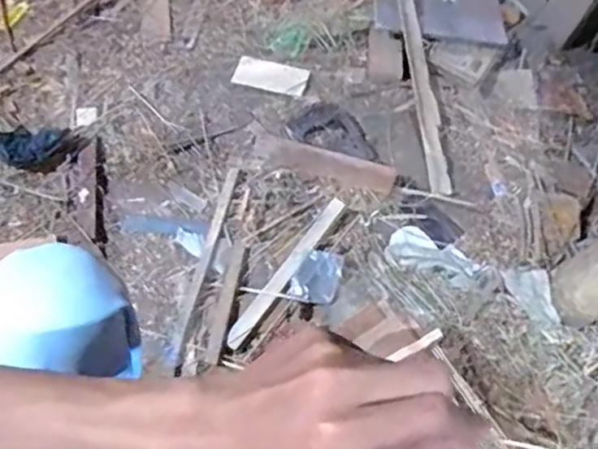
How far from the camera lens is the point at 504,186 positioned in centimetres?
98.3

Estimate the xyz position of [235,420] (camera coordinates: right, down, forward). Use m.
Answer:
(-0.029, 0.090, 0.285)

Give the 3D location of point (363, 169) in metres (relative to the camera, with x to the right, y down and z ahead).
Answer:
(0.099, -0.084, 0.959)

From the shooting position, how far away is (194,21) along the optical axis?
1.107m

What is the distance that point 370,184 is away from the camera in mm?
947

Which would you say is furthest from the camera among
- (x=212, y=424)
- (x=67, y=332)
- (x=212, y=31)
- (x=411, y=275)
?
(x=212, y=31)

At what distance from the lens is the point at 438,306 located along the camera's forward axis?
850 mm

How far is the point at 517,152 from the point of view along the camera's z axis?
1008 mm

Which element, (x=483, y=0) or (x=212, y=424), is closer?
(x=212, y=424)

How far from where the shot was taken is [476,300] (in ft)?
2.811

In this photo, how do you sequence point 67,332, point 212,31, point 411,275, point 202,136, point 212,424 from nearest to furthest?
point 212,424 < point 67,332 < point 411,275 < point 202,136 < point 212,31

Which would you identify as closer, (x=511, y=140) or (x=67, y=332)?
(x=67, y=332)

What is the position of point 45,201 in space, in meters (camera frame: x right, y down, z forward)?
(-0.376, -0.034, 0.924)

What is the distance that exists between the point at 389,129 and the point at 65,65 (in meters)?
0.540

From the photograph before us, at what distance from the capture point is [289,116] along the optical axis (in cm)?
100.4

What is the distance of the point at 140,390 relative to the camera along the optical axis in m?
0.312

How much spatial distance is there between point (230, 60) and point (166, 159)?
8.51 inches

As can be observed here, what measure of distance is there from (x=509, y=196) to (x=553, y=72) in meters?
0.266

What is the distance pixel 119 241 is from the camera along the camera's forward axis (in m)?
0.916

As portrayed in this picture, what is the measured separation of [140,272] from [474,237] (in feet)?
1.647

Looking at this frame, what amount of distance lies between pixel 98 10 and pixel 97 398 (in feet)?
3.078

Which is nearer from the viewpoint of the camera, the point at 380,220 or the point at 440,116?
the point at 380,220

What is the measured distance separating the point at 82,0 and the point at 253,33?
0.304m
